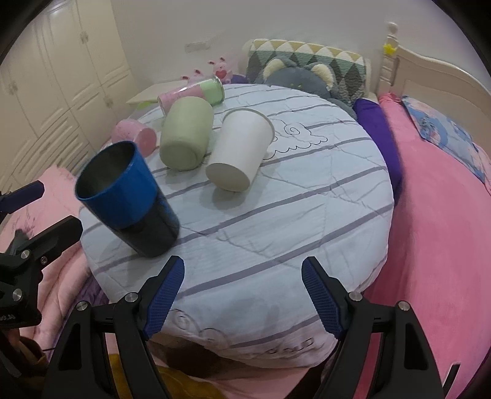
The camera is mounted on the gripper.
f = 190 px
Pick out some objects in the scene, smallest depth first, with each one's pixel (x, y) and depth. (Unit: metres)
blue and black cup: [117, 185]; 0.106 m
white paper cup: [246, 134]; 0.200 m
light green cup: [187, 127]; 0.224 m
pink cup: [144, 137]; 0.269 m
pink and green can: [211, 89]; 0.330 m
purple cushion: [370, 115]; 0.588 m
pink bunny figurine: [198, 75]; 0.639 m
gray plush toy: [318, 79]; 0.683 m
pink bunny figurine: [220, 69]; 0.774 m
purple cushion: [236, 79]; 0.853 m

